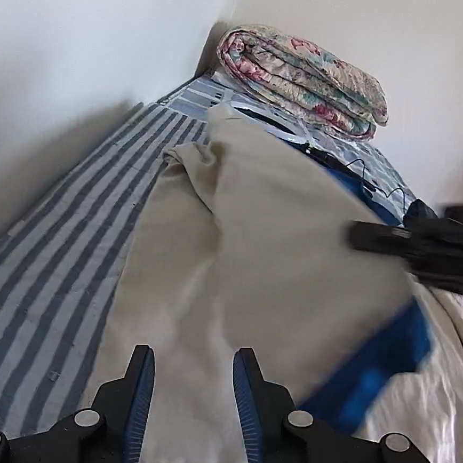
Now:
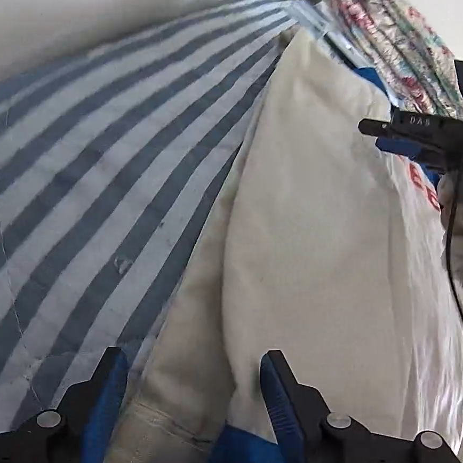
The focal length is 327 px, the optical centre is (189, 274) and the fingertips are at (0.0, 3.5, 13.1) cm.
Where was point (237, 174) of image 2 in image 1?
[122, 290]
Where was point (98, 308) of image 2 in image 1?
[43, 403]
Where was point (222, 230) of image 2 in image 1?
[116, 335]
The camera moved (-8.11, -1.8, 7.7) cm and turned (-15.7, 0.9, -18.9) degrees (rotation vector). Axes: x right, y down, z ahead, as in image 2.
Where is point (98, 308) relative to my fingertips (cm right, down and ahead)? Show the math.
In image 1: (43, 403)
Lens distortion: too large to triangulate
Depth by eye ≈ 13.1 cm
Right of the camera = (x − centre x) × depth ÷ focal length = (98 − 189) × 13.1 ÷ 327 = -3.6 cm
Down from the camera = (y − centre y) × depth ÷ focal length = (308 − 274) × 13.1 ÷ 327 = 1.4 cm
From the fingertips = (right, down, depth) − fingertips = (-3.6, 1.4, 13.1) − (0.0, 3.5, 13.1) = (-3.6, -2.1, 0.0) cm
If I closed now, would that point be between the fingertips? no
